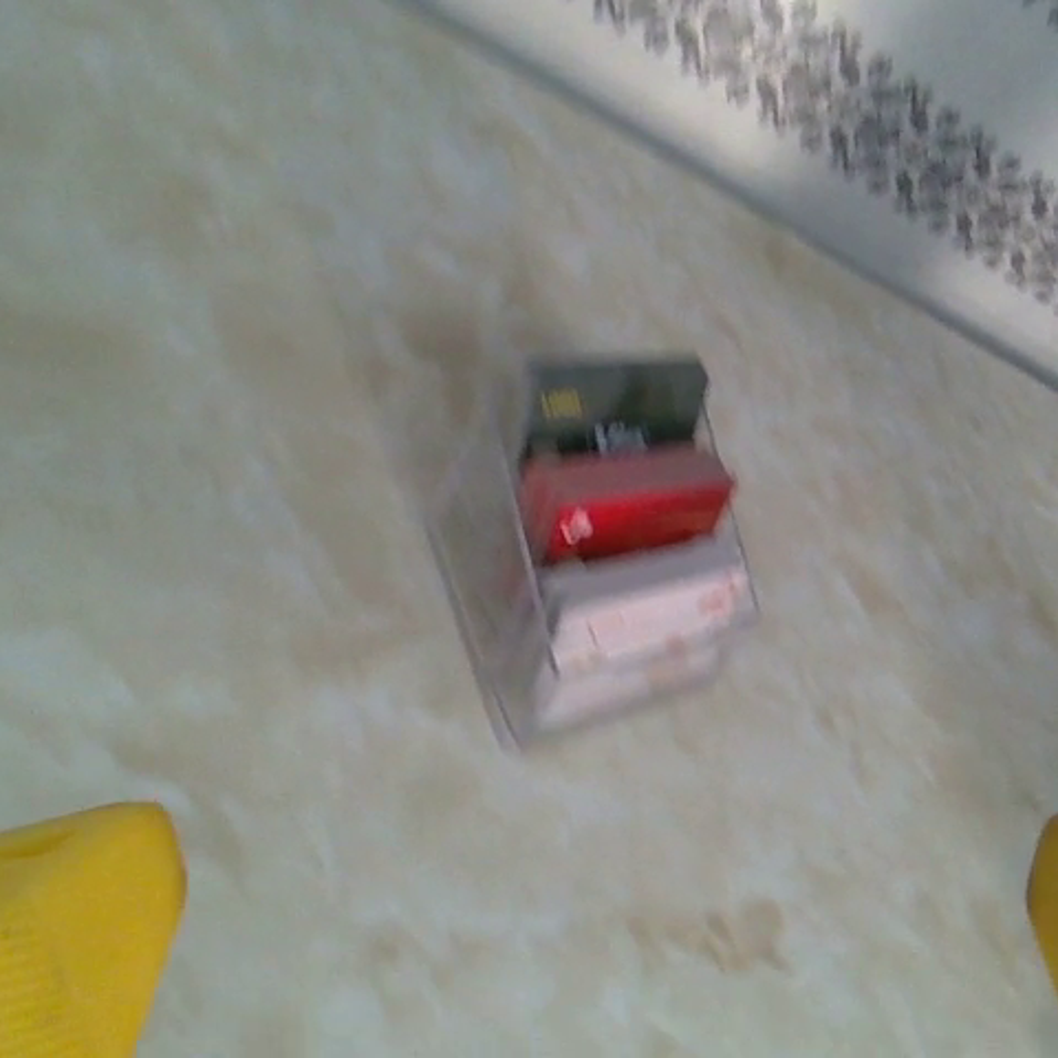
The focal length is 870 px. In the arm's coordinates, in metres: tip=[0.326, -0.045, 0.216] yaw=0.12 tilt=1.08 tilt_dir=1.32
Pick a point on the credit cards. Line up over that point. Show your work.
Credit cards: pixel (624, 541)
Going straight down, the gripper lands at: (201, 953)
Error right in the picture ≈ 0.104 m
Error up in the picture ≈ 0.138 m
Picture right, in the arm's axes = (cos(yaw), sin(yaw)) = (cos(0.12), sin(0.12)) = (0.993, 0.120)
Picture up, in the arm's axes = (-sin(yaw), cos(yaw)) = (-0.120, 0.993)
Move = error right * picture right + error up * picture up = 0.104 * (0.993, 0.120) + 0.138 * (-0.120, 0.993) = (0.087, 0.150) m
Goal = tip + move = (0.326, -0.045) + (0.087, 0.150) = (0.413, 0.105) m
Distance to move = sqrt(0.087^2 + 0.150^2) = 0.173 m
Already lined up (within 0.02 m)? 0.173 >= 0.02, so no
